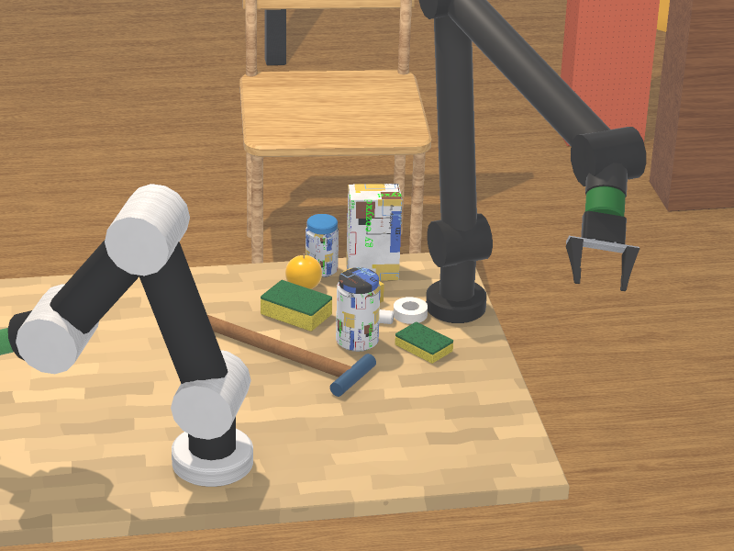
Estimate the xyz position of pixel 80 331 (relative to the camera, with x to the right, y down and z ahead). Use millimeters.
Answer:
(-446, 86, 2991)

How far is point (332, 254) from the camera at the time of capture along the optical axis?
3.614 m

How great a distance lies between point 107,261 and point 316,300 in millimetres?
650

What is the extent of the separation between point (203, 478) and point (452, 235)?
2.246ft

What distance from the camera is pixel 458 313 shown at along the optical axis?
11.461ft

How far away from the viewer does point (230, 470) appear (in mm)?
3056

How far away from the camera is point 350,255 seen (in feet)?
11.808

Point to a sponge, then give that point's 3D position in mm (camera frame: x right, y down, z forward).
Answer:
[296, 305], at (-127, 54, 3474)

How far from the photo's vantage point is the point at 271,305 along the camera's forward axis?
11.459 feet

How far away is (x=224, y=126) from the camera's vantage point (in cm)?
556.1

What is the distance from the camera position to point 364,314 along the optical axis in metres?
3.374

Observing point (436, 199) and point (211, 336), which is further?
point (436, 199)

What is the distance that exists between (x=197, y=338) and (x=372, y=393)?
44.6cm

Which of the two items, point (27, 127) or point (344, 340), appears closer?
point (344, 340)

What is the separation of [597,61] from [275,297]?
2148 millimetres

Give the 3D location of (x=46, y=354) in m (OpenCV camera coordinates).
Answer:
(-0.499, 0.124, 2.993)

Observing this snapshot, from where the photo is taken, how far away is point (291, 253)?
4.941 m

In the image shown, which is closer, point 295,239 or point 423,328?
point 423,328
